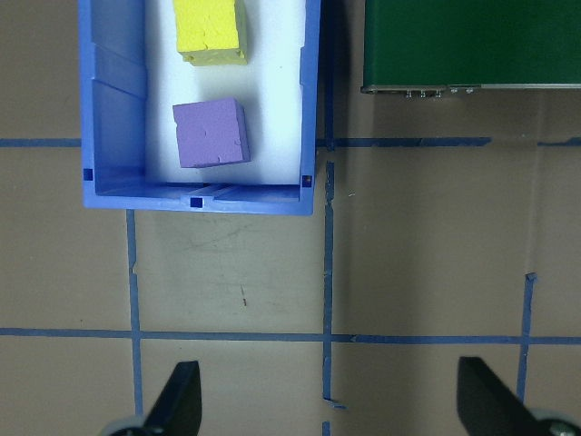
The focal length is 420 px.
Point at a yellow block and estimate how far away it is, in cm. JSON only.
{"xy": [211, 33], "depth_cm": 38.9}
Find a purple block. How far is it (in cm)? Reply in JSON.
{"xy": [211, 133], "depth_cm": 41.1}
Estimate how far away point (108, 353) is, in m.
0.53
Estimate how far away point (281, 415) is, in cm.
53.0
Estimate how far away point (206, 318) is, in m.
0.52
